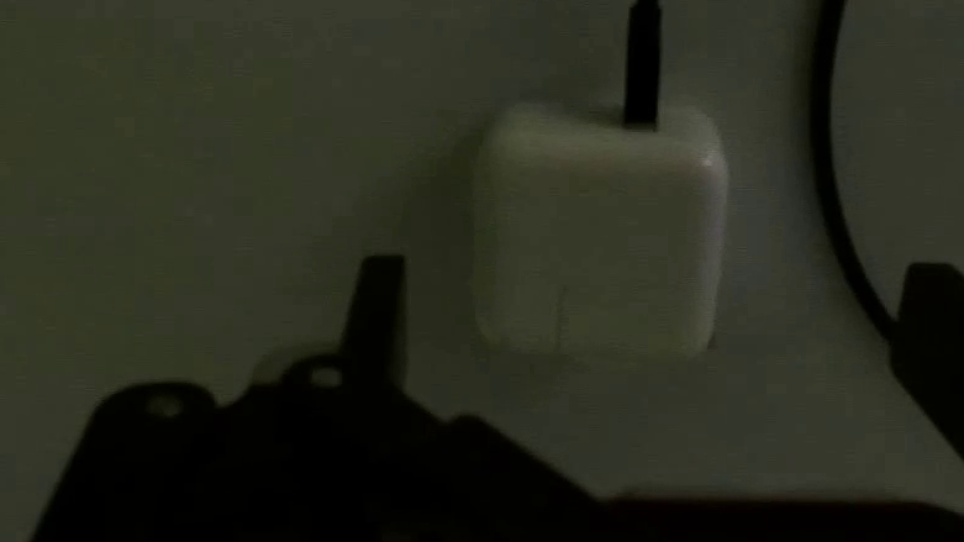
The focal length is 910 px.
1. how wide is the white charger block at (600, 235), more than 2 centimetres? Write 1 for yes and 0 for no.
1
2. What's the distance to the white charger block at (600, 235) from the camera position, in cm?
15.7 centimetres.
